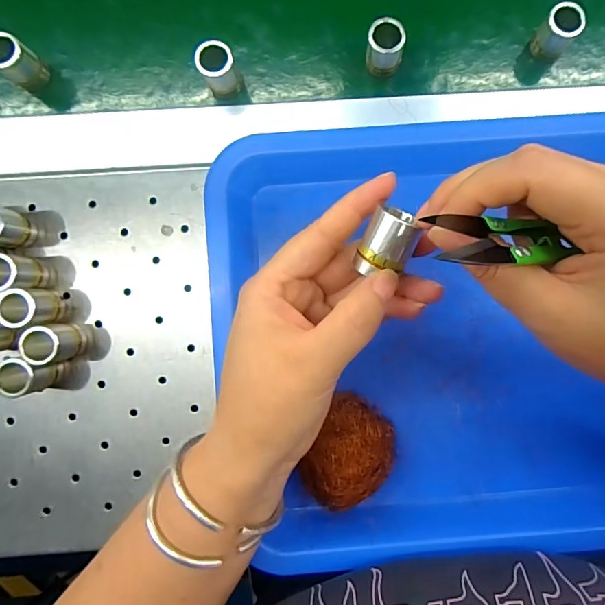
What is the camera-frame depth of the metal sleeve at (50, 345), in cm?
26.6
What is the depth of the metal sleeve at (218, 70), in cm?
28.1
